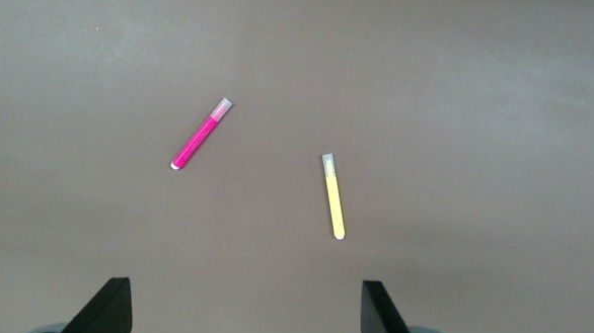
If the gripper moves 13 inches straight forward, do its fingertips overshoot the position level with the yellow pen at (x=328, y=160)?
Answer: No.
Judging by the photo, is the yellow pen at (x=328, y=160) more to the left or more to the right than the magenta-pink pen at (x=211, y=121)?
Answer: Right.
